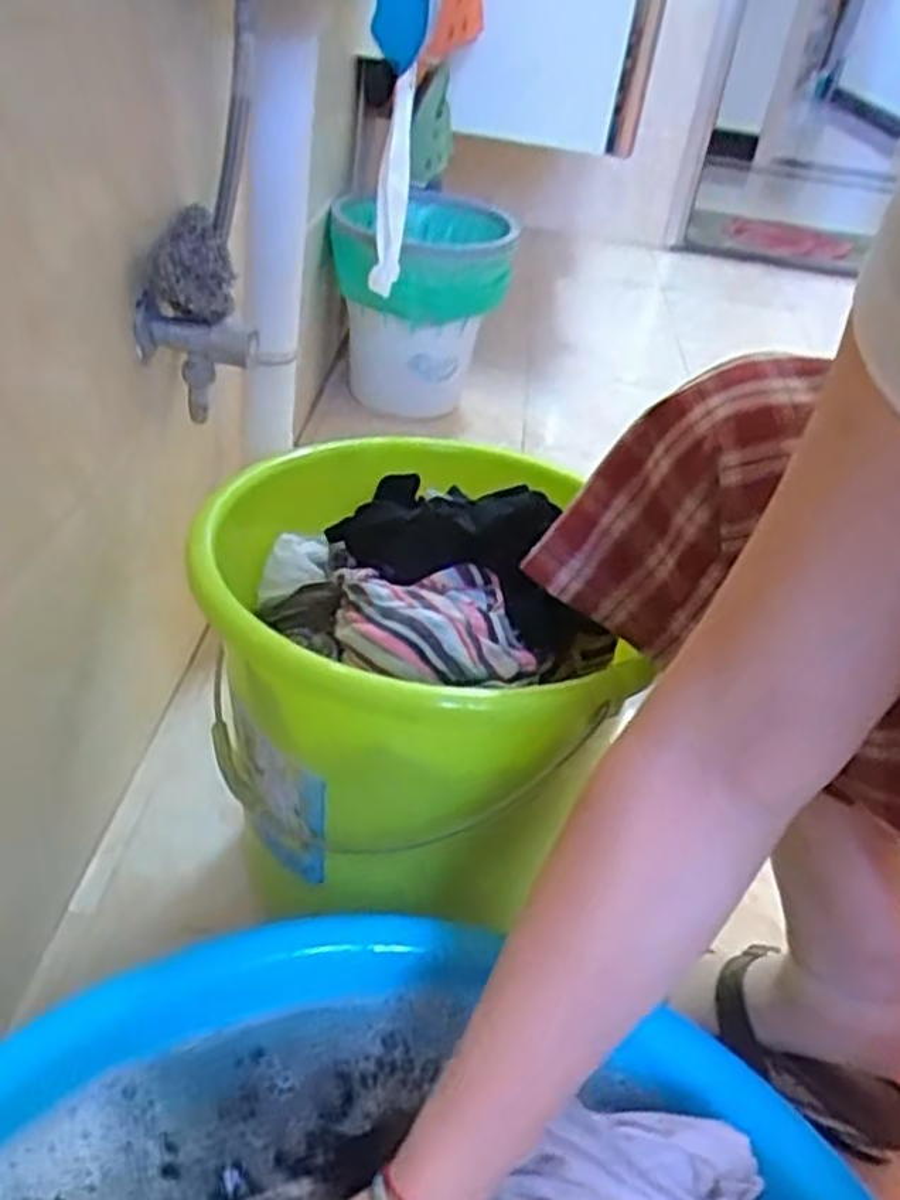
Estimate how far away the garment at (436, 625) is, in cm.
57.1
